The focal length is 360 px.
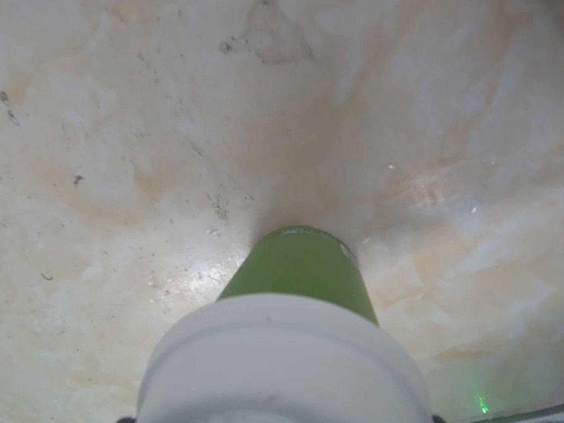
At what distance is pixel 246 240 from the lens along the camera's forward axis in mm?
146

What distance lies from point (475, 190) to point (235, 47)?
95 mm

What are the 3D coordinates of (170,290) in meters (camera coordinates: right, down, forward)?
(-0.049, 0.033, 0.160)

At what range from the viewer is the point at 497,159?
0.12 meters

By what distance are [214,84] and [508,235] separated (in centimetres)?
11.8

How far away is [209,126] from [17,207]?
0.299 feet

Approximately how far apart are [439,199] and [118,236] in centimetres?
12.8

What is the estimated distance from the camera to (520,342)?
0.498 ft

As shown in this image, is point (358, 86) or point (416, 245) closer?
point (358, 86)

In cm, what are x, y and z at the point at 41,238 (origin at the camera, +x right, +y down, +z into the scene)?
(-10.4, 1.1, 15.6)

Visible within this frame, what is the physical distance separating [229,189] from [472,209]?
0.296ft

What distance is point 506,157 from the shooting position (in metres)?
0.12

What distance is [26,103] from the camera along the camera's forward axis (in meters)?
0.13

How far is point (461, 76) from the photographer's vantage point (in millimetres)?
115

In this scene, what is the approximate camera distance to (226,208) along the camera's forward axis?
0.14m

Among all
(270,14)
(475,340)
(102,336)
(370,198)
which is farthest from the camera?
(102,336)

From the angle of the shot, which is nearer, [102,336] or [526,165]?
[526,165]

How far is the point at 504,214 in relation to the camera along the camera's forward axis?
131 millimetres

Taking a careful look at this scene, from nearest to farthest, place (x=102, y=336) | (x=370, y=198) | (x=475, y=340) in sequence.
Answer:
1. (x=370, y=198)
2. (x=475, y=340)
3. (x=102, y=336)

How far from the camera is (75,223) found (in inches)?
5.94

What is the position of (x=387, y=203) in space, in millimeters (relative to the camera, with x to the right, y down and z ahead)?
(39, -2, 134)

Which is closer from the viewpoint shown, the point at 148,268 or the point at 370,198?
the point at 370,198

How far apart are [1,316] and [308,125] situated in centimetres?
17.3
